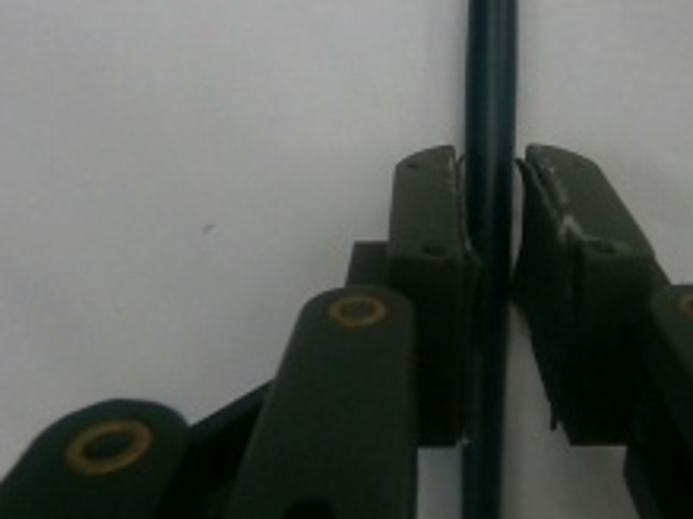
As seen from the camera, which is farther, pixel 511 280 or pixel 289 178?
pixel 289 178

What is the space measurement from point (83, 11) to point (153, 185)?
0.114 feet

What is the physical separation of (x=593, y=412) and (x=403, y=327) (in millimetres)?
27

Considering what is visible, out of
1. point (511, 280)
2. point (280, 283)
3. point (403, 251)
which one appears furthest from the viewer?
point (280, 283)

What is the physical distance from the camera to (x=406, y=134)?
0.114 metres

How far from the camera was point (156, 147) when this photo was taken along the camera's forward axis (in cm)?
12.3

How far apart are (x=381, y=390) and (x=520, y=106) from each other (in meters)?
0.067

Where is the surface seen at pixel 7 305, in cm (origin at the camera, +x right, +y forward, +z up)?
(-5.7, 12.8, -0.8)

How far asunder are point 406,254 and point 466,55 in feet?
0.170

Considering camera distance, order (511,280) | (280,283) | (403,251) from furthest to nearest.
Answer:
1. (280,283)
2. (511,280)
3. (403,251)

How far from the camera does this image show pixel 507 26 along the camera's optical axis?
10.7cm

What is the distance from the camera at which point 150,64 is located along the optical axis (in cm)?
12.4

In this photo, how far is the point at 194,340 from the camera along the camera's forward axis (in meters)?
0.120

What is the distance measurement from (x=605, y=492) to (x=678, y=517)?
41 mm

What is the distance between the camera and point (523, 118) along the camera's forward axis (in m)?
0.110

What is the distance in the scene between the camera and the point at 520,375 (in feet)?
0.343

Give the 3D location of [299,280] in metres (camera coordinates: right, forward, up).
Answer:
(-0.007, 0.117, -0.003)

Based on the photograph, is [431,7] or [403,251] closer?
[403,251]

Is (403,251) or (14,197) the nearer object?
(403,251)

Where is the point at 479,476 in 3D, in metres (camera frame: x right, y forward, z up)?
(0.021, 0.106, -0.033)

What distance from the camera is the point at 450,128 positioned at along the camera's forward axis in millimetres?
113

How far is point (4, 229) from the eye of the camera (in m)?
0.128
